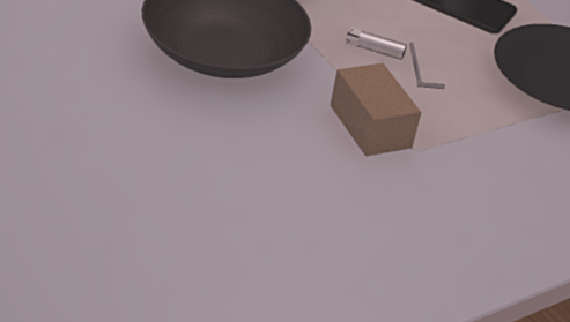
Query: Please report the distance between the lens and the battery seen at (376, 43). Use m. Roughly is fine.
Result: 1.3m
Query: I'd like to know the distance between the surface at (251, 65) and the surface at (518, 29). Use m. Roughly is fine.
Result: 0.3m
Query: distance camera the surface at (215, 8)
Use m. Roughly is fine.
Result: 1.4m
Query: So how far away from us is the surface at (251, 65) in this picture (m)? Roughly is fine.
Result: 1.3m
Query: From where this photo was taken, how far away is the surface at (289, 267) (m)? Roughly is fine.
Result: 1.1m
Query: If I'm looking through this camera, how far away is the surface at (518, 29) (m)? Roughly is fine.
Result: 1.4m
